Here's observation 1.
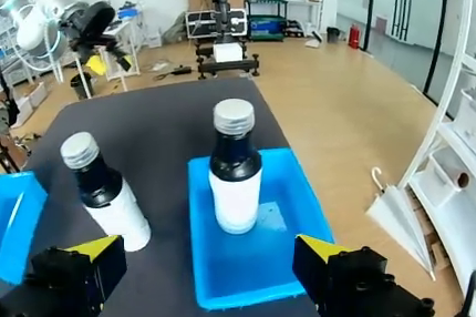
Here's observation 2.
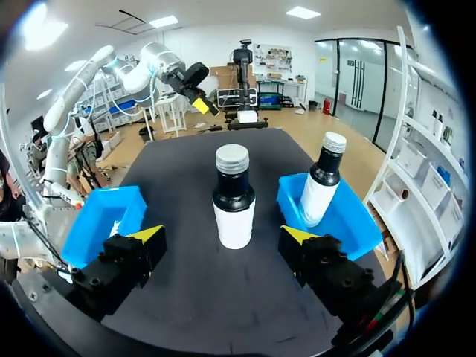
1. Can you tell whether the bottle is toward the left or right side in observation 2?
right
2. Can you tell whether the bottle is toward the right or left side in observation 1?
left
